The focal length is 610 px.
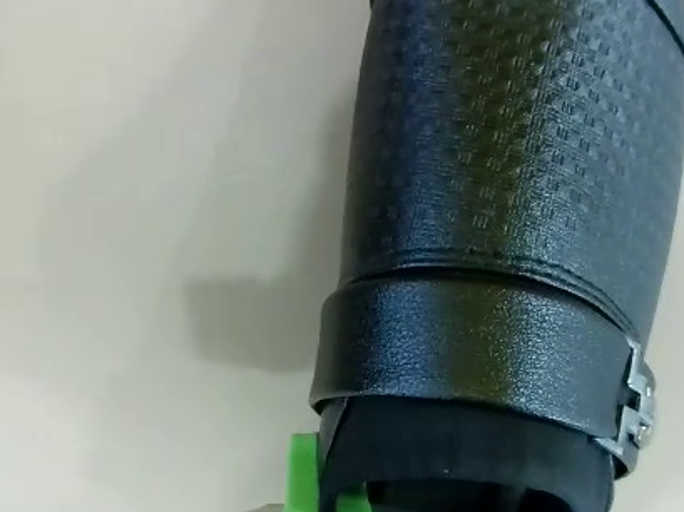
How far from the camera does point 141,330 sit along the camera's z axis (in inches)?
7.69

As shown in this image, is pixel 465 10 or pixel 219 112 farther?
pixel 219 112

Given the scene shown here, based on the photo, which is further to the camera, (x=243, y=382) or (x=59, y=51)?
(x=243, y=382)

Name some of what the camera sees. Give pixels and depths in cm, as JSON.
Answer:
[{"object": "shoe", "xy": [519, 189], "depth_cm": 10.3}]

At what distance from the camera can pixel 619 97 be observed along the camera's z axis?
0.373ft

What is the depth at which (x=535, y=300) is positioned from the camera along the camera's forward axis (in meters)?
0.098

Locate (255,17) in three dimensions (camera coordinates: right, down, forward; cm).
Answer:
(-2.4, -6.8, 16.3)

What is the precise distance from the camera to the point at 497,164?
0.105 metres

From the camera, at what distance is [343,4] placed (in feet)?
0.533

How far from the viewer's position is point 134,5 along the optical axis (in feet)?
0.525

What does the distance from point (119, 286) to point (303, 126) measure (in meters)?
0.079

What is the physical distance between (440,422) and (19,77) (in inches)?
6.25

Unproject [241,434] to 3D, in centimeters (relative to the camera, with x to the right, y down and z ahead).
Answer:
(-3.6, 6.4, 21.0)

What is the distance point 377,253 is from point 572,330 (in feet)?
0.124

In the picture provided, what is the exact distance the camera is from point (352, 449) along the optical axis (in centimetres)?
10.5

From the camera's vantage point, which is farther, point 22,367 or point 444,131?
point 22,367

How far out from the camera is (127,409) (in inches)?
8.11

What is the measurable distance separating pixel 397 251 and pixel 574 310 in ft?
0.108
